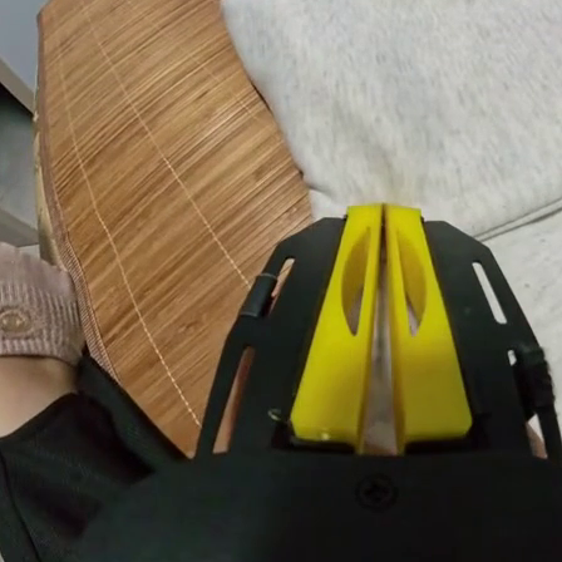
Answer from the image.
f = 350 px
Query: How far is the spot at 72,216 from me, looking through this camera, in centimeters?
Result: 32.0
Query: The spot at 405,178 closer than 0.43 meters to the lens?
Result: Yes
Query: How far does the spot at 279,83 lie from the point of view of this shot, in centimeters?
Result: 23.7
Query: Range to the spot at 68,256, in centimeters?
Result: 30.7
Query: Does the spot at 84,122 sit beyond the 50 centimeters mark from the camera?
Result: No
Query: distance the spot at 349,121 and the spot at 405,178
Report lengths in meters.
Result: 0.057
